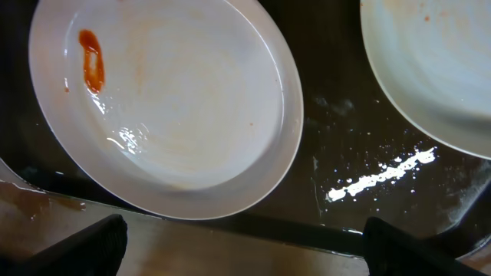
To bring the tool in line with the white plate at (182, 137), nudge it left.
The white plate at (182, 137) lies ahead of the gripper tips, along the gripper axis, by 10.9 cm.
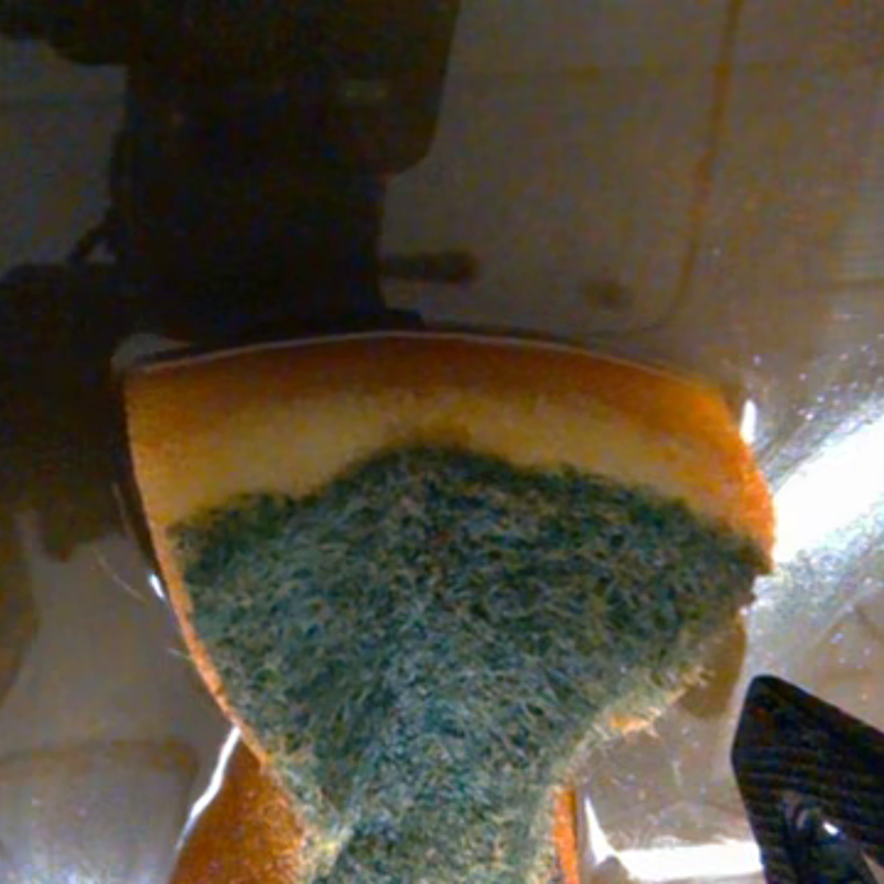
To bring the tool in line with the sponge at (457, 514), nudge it right.
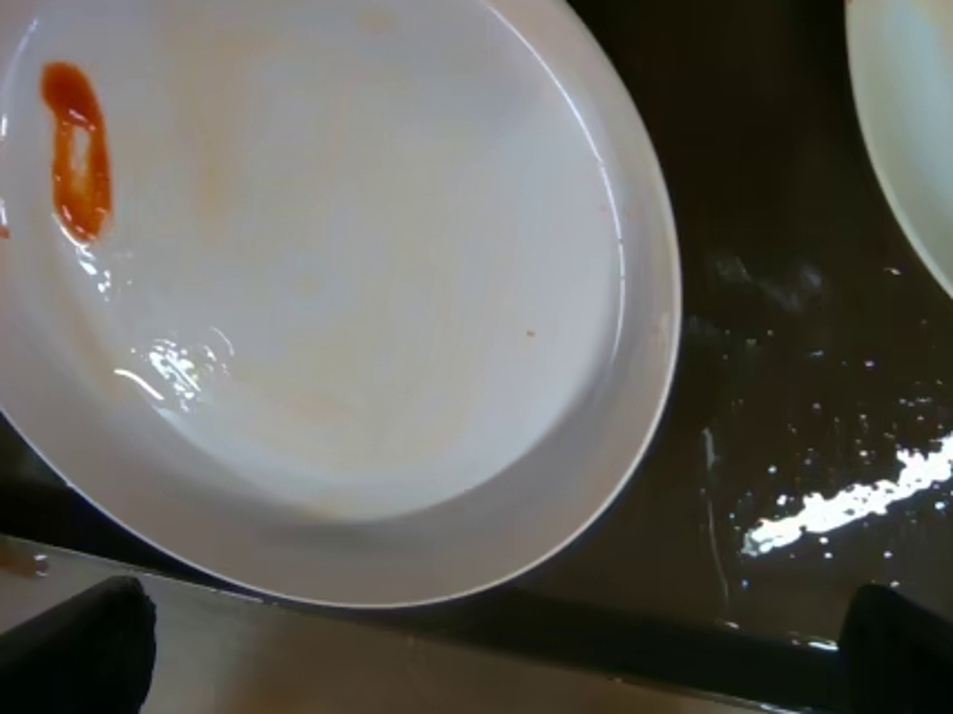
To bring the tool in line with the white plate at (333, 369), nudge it left.
